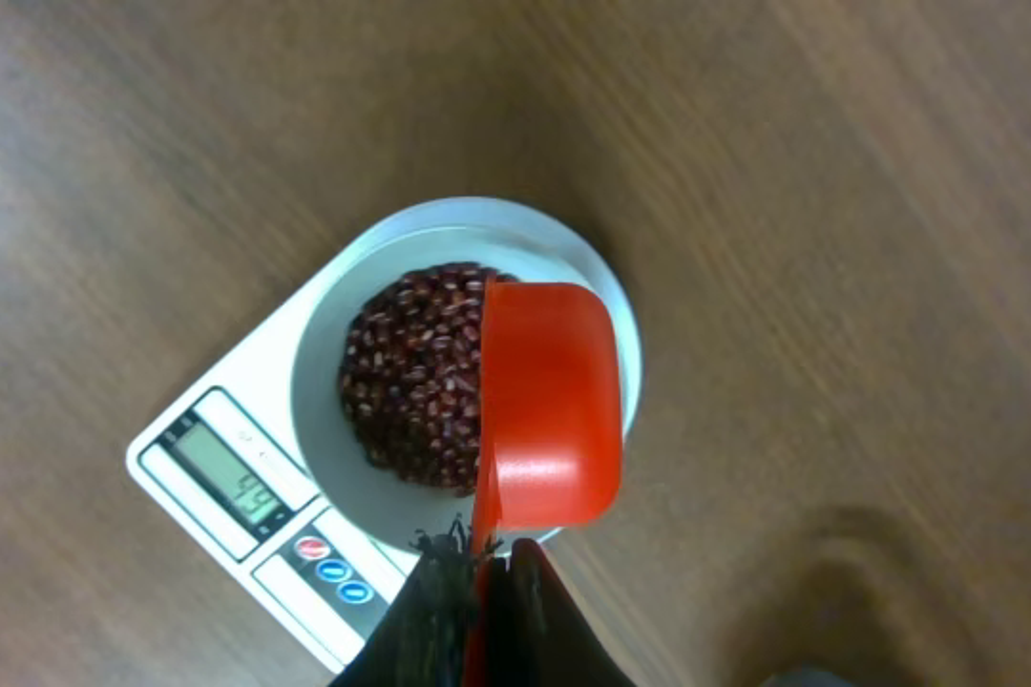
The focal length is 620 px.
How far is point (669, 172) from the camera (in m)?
0.30
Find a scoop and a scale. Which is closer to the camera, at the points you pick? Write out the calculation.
Scoop: at (548, 363), depth ≈ 12.1 cm
Scale: at (214, 457), depth ≈ 27.6 cm
Compare the depths: 12.1 < 27.6
Closer to the camera: scoop
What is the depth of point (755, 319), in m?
0.31
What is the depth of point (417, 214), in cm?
25.8
